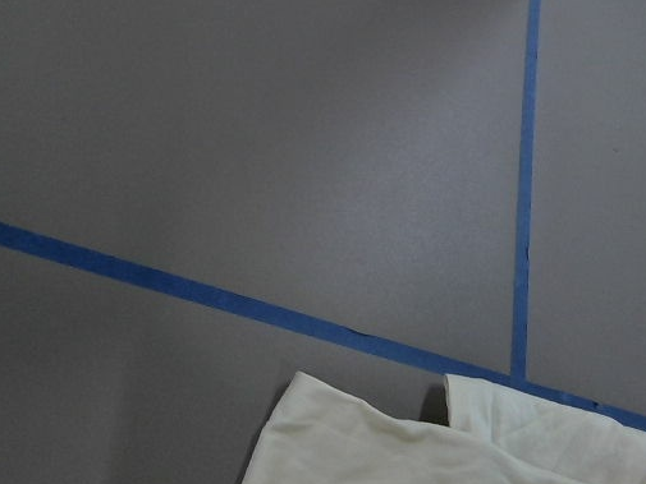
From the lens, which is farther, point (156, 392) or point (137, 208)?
point (137, 208)

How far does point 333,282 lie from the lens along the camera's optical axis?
311 mm

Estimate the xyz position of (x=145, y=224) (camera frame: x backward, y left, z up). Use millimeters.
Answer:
(-290, 86, 9)

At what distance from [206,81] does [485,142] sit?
0.584 feet

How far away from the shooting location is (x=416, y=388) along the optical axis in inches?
12.05

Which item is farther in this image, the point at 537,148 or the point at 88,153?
the point at 537,148

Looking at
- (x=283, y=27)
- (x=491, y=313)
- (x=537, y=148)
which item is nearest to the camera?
(x=491, y=313)

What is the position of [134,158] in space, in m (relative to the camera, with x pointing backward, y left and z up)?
(-0.300, 0.094, 0.042)

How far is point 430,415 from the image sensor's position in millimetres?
304

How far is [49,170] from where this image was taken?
0.284m

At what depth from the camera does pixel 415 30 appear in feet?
1.293

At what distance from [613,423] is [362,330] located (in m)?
0.147

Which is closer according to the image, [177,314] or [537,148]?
[177,314]

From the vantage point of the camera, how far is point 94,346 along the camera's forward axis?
10.36 inches

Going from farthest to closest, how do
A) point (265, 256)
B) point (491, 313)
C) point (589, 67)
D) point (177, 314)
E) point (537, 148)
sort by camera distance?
point (589, 67) > point (537, 148) > point (491, 313) > point (265, 256) > point (177, 314)

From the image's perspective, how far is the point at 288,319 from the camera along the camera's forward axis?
0.295 metres

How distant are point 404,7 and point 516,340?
0.230 metres

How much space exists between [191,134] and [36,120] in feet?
0.240

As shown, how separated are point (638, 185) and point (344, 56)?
227 mm

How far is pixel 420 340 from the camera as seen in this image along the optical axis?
31.6 cm

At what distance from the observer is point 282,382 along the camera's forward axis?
283 millimetres

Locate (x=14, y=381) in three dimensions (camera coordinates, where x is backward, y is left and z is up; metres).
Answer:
(-0.248, 0.127, -0.057)

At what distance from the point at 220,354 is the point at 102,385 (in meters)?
0.052
